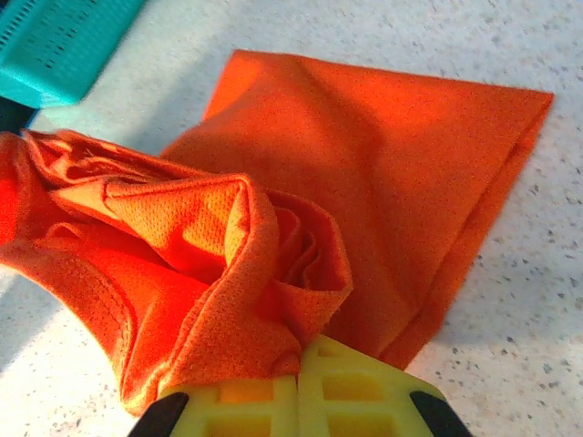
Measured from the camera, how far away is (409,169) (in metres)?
0.179

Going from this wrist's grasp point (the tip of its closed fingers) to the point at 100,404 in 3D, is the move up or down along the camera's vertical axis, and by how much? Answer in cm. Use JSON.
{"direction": "down", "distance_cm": 8.9}

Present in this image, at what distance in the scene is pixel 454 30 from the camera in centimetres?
21.8

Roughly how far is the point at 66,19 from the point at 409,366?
0.589 metres

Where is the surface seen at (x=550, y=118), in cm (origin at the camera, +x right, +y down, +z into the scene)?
(12.1, -4.9, 16.6)

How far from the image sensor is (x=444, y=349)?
0.148 m

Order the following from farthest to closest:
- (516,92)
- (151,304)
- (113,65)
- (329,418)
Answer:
(113,65) > (516,92) > (151,304) > (329,418)

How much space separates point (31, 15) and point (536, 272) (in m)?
0.592

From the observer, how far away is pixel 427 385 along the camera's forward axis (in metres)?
0.066

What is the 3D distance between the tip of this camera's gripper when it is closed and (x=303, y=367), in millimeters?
21

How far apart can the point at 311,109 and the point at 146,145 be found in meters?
0.219

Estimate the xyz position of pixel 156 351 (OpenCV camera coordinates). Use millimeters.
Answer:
(-31, 30, 81)

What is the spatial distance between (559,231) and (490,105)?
7.0 cm

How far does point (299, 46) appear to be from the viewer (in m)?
0.296

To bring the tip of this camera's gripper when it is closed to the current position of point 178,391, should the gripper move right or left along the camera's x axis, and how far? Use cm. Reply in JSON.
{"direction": "left", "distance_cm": 2.2}

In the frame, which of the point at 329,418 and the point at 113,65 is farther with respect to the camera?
the point at 113,65

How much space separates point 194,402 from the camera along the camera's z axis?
0.061 metres

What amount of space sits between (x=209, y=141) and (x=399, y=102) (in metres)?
0.120

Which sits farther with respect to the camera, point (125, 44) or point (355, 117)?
point (125, 44)

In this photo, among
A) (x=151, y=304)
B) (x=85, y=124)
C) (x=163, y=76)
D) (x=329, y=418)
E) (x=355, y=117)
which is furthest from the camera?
(x=85, y=124)

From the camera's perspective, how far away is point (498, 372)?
0.136 m

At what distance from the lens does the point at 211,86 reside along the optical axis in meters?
0.344

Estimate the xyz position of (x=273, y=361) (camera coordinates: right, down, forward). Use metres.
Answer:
(-0.004, 0.028, 0.073)

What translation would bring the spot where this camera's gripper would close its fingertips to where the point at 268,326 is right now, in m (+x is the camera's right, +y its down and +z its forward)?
(-0.006, -0.013, -0.020)

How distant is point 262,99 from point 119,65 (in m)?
0.387

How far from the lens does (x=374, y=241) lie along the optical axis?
0.548ft

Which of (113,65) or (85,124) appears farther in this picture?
(113,65)
